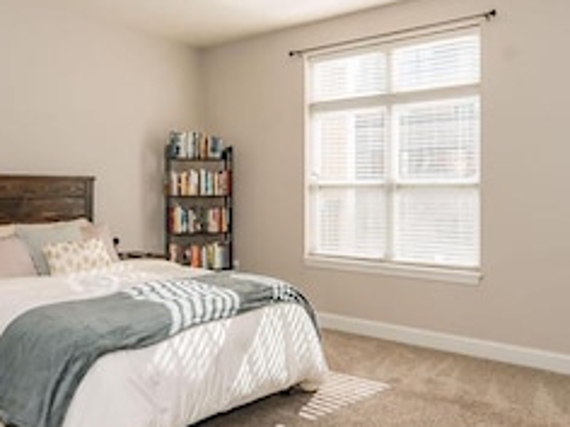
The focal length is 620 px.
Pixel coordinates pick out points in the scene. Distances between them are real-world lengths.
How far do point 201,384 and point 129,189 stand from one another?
2.70 meters

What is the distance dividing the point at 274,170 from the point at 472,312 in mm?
1992

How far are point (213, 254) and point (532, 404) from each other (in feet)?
9.21

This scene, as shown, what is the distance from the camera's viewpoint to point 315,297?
207 inches

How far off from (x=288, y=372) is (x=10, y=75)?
2785mm

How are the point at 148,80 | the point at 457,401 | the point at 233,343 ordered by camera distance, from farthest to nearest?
the point at 148,80 → the point at 457,401 → the point at 233,343

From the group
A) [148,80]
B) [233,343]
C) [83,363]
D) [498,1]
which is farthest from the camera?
[148,80]

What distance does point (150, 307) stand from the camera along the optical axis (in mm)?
2729

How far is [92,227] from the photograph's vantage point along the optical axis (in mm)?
4253

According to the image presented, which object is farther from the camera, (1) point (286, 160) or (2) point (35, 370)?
(1) point (286, 160)

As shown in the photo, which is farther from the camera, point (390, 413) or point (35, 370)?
point (390, 413)

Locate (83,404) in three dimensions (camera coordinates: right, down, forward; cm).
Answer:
(-75, 69, 223)

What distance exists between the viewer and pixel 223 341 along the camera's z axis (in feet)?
9.51

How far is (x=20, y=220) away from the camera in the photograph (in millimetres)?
4145

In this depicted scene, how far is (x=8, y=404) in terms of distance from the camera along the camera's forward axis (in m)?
2.37

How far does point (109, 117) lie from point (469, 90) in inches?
108

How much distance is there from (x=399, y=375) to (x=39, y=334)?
2.34m

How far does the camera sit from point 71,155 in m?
4.60

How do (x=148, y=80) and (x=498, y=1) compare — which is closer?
(x=498, y=1)

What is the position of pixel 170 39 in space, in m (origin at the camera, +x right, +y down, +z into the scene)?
(-1.05, -1.56, 5.43)

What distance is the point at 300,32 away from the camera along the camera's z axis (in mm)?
5165

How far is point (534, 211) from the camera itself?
13.5ft

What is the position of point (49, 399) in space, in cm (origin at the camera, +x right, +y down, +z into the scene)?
(-87, 68, 223)
